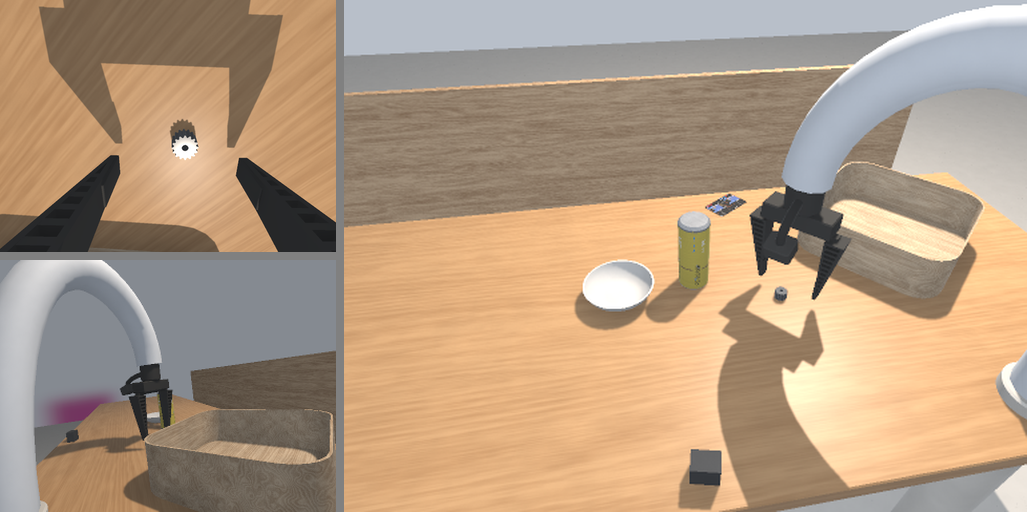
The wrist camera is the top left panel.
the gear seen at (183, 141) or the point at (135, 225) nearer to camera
gear seen at (183, 141)

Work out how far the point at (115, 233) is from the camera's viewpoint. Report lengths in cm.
19.9

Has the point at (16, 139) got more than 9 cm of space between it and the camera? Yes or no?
Yes.

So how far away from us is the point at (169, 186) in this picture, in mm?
177

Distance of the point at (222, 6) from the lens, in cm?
12.5

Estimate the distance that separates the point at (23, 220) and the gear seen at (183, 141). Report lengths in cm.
19.8

